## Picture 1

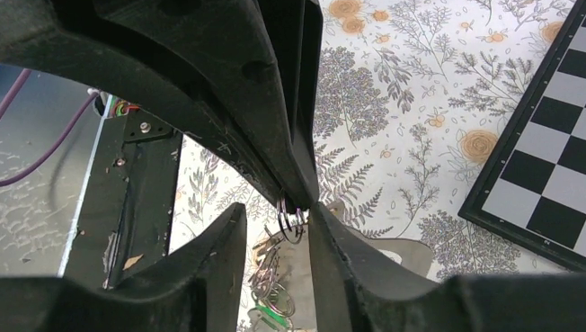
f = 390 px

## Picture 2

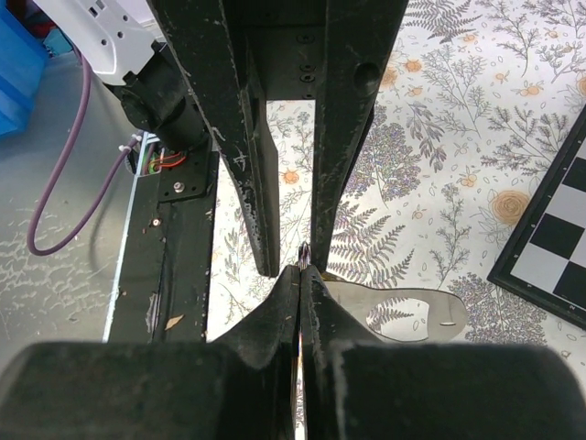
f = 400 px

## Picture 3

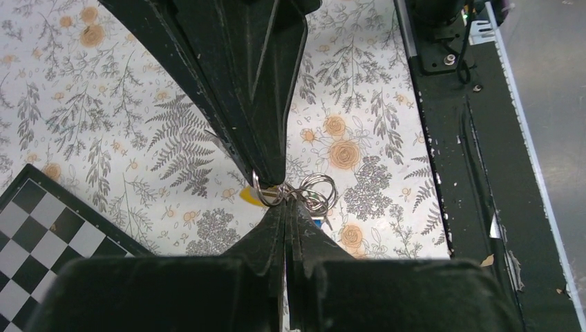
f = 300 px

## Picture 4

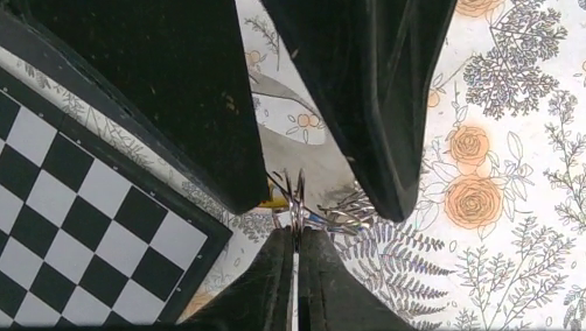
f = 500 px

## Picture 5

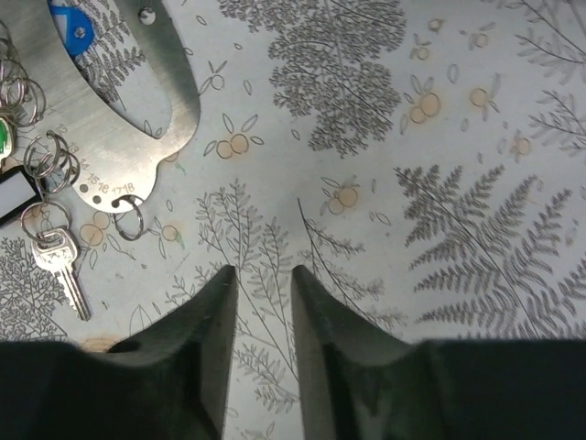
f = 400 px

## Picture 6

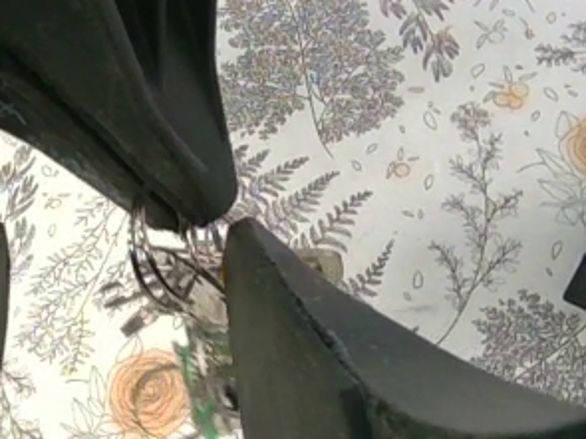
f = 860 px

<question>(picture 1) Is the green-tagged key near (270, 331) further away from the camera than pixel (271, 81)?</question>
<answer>yes</answer>
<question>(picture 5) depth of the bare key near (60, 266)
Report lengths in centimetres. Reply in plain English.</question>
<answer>The bare key near (60, 266) appears at a camera distance of 20.3 cm.</answer>
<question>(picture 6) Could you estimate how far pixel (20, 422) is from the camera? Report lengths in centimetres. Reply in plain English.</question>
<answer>Pixel (20, 422) sits 39.1 cm from the camera.</answer>
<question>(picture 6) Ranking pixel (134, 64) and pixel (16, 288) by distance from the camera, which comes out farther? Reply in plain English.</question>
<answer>Of the two, pixel (134, 64) and pixel (16, 288), the farther is pixel (16, 288).</answer>
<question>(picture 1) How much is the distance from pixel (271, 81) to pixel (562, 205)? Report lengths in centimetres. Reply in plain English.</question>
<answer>The distance of pixel (271, 81) from pixel (562, 205) is about 33.4 cm.</answer>
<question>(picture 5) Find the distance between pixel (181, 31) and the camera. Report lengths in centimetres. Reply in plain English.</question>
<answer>The estimated depth of pixel (181, 31) from the camera is 18.8 cm.</answer>
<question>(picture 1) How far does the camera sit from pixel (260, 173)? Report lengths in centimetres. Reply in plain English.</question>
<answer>The depth of pixel (260, 173) is 13.6 cm.</answer>
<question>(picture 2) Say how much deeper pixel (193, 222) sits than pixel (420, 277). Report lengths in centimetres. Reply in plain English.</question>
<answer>Compared with pixel (420, 277), pixel (193, 222) is farther from the lens by 11.1 cm.</answer>
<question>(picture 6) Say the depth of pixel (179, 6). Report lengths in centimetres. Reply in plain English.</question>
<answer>In camera coordinates, pixel (179, 6) has a depth of 15.1 cm.</answer>
